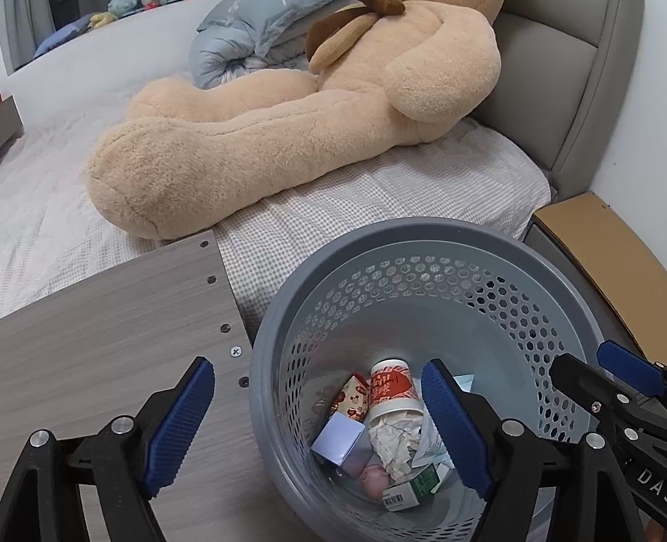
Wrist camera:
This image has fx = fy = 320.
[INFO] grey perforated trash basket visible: yes
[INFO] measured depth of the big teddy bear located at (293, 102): 47.7 cm
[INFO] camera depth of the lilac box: 24.6 cm
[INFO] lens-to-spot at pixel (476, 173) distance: 57.3 cm
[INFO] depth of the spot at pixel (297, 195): 50.3 cm
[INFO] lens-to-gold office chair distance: no gold office chair in view
